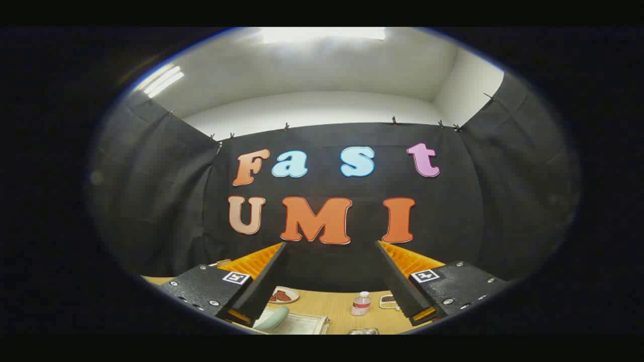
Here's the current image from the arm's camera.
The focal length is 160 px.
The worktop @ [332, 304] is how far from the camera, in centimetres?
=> 50.5 centimetres.
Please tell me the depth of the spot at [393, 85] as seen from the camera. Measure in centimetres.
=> 147.5 centimetres.
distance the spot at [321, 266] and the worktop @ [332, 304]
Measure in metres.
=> 0.212 metres.
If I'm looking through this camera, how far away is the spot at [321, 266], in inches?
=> 26.1 inches.
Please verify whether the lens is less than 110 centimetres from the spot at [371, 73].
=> No.
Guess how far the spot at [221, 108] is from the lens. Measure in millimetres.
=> 1630 millimetres.
